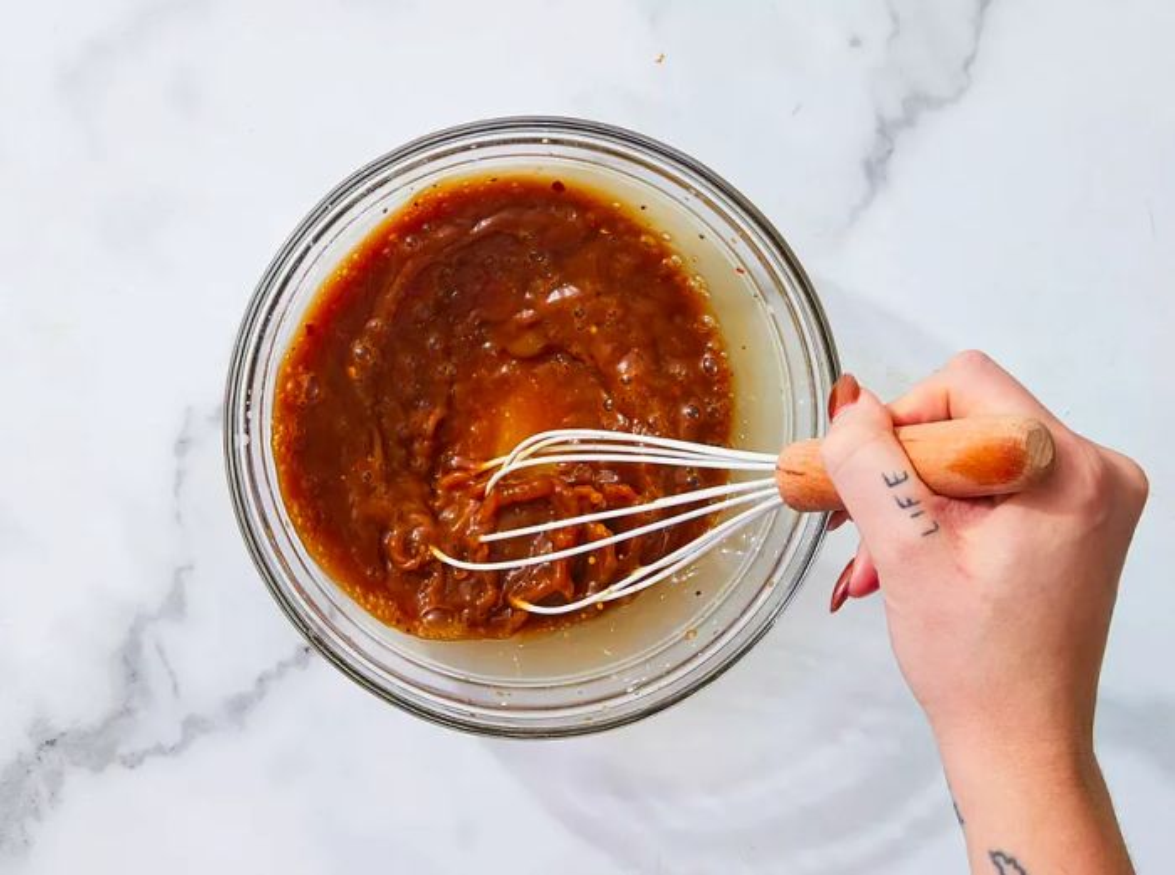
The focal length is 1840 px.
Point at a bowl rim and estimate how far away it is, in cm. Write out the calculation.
Location: (297, 252)
Edges: (413, 711), (569, 116)
Span in pixels = √((569 − 413)² + (711 − 116)²) = 615 px
True span ≈ 21.4 cm
Depth = focal length × true span ÷ span in pixels = 1840 × 21.4 ÷ 615 = 64.0 cm
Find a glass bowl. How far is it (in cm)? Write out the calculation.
Location: (658, 617)
Edges: (492, 733), (618, 128)
Span in pixels = √((618 − 492)² + (733 − 128)²) = 618 px
True span ≈ 22.1 cm
Depth = focal length × true span ÷ span in pixels = 1840 × 22.1 ÷ 618 = 65.8 cm
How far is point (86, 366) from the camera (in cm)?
68.2
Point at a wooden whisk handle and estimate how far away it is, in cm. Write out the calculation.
Location: (937, 461)
Edges: (776, 477), (1051, 447)
Span in pixels = √((1051 − 776)² + (477 − 447)²) = 277 px
True span ≈ 7.9 cm
Depth = focal length × true span ÷ span in pixels = 1840 × 7.9 ÷ 277 = 52.5 cm
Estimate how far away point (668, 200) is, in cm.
66.6
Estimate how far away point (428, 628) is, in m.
0.653
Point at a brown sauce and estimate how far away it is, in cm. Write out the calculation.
Location: (482, 385)
Edges: (331, 576), (647, 227)
Span in pixels = √((647 − 331)² + (576 − 227)²) = 471 px
True span ≈ 16.8 cm
Depth = focal length × true span ÷ span in pixels = 1840 × 16.8 ÷ 471 = 65.6 cm
